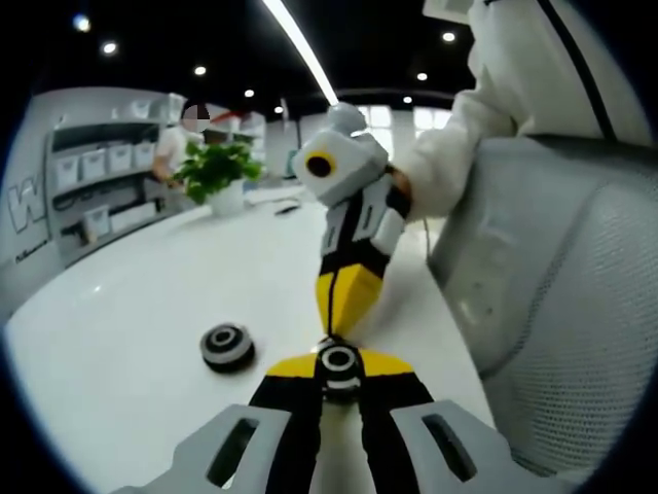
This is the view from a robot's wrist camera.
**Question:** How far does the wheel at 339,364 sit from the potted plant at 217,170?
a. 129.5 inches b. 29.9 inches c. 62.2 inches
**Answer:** b.

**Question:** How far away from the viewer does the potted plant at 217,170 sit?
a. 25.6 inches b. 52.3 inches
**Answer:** a.

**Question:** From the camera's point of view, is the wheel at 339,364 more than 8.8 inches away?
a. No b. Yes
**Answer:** a.

